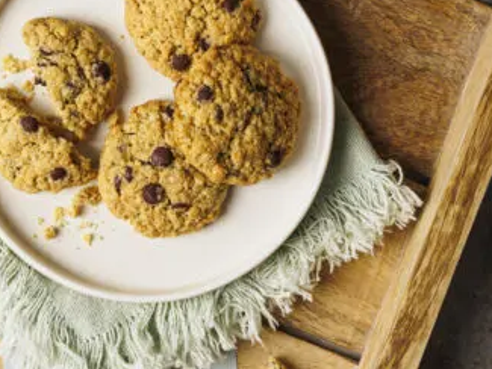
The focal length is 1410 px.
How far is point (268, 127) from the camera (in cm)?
70.2
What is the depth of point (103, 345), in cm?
72.9
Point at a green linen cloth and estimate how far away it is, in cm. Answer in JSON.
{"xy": [70, 321], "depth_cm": 73.0}
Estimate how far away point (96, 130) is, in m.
0.729
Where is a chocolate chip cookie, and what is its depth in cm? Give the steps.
Position in the image: (235, 115)
Endpoints: (229, 47), (241, 185)
Size in the image = sqrt((241 - 229)^2 + (185 - 47)^2) = 139 px
Physical size ≈ 6.9 cm
Distance = focal length * physical size / size in the image = 1410 * 6.9 / 139 = 70.0 cm
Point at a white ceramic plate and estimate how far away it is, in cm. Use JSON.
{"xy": [102, 6], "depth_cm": 73.3}
